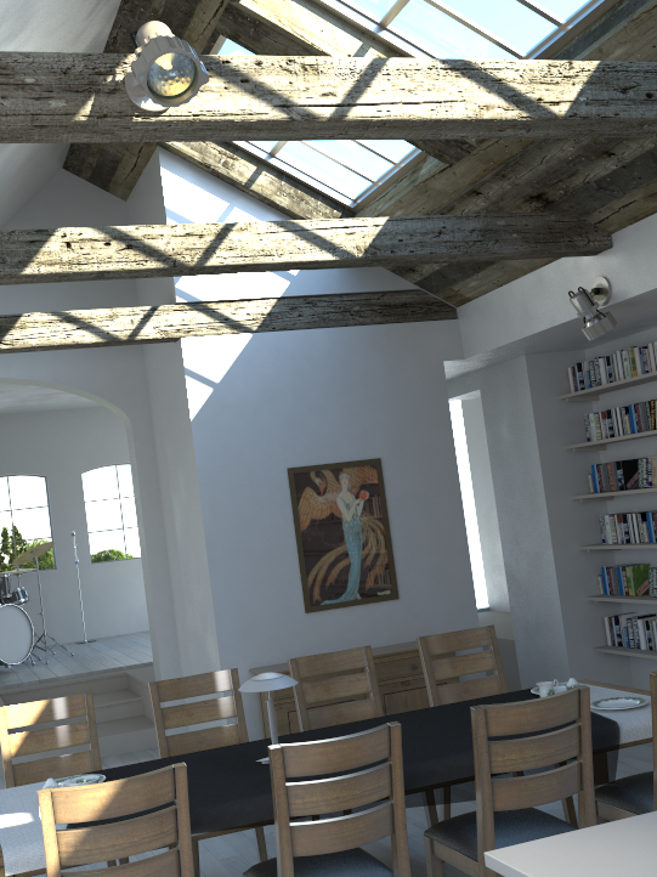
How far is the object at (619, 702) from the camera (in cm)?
468.9
